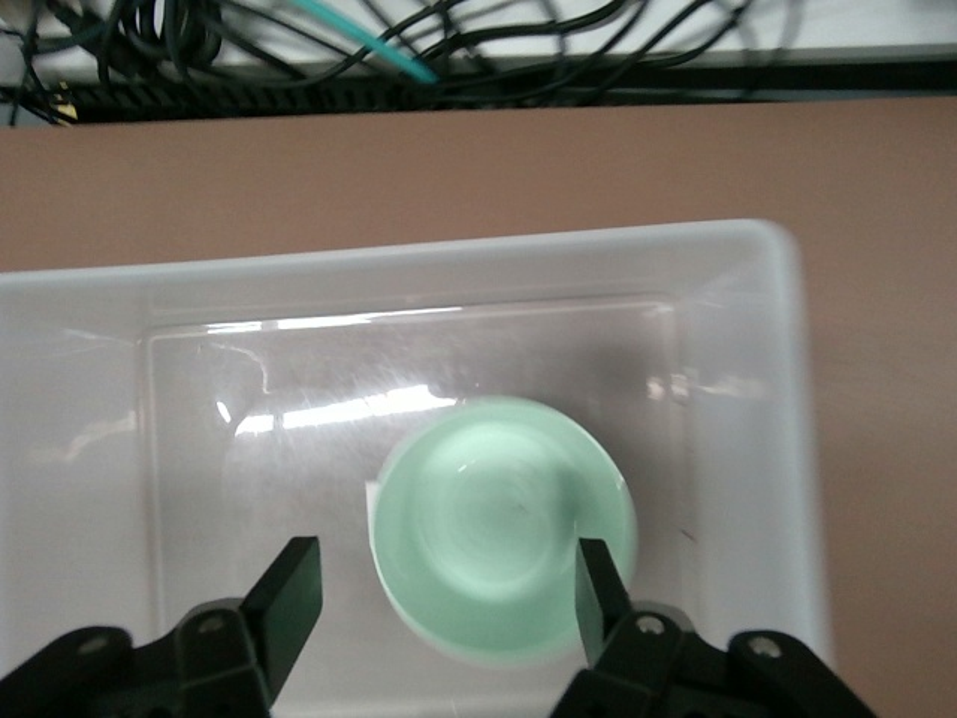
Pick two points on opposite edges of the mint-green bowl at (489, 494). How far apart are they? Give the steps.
True size ~ 12.5 cm
Opposite edges: (412, 628), (585, 431)
Size in the image = sqrt((585 - 412)**2 + (628 - 431)**2) = 262 px
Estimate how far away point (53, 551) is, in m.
0.26
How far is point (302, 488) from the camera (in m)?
0.31
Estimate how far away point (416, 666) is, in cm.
30.9
